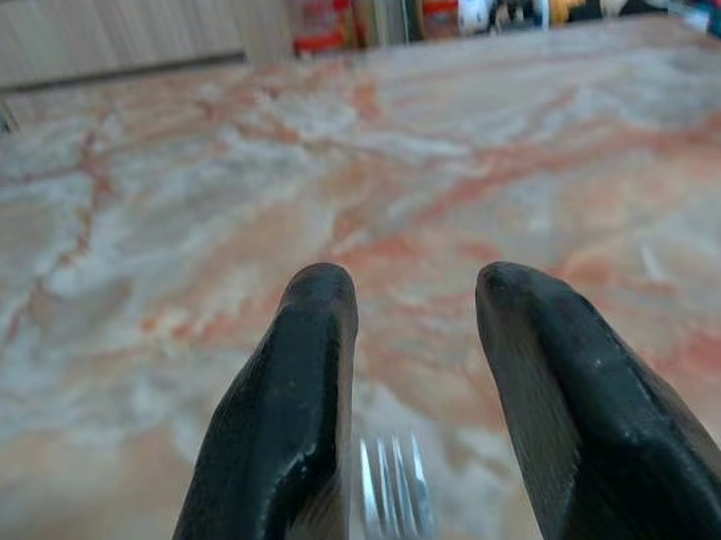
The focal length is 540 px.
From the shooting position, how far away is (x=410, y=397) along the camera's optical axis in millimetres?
238

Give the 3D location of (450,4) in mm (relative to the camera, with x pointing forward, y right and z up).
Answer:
(1200, 205, 605)

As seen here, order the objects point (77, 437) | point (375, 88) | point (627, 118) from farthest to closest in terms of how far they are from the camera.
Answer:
1. point (375, 88)
2. point (627, 118)
3. point (77, 437)

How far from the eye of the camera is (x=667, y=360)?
0.762 ft

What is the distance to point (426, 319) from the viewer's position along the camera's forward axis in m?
0.28

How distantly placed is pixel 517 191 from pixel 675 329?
151mm

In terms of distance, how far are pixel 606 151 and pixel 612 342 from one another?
371 millimetres

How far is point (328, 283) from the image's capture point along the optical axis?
3.47 inches

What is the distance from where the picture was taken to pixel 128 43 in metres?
0.95

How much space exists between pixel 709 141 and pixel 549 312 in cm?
39.7

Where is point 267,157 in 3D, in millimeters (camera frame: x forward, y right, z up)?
(496, -87, 105)

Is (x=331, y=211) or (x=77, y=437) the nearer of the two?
(x=77, y=437)

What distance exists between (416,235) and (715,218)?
0.17 m

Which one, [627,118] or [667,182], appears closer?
[667,182]

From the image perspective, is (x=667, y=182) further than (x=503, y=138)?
No

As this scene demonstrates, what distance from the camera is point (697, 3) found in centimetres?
105.4

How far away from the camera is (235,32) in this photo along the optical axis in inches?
35.63

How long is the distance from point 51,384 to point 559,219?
30.4cm

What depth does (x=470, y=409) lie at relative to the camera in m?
0.23

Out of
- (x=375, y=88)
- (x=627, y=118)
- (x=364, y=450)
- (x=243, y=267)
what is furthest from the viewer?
(x=375, y=88)

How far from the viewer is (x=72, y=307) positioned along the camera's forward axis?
13.48 inches

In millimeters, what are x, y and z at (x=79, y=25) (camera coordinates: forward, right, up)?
(942, -505, 438)

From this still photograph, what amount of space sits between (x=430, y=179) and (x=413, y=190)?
0.064 feet
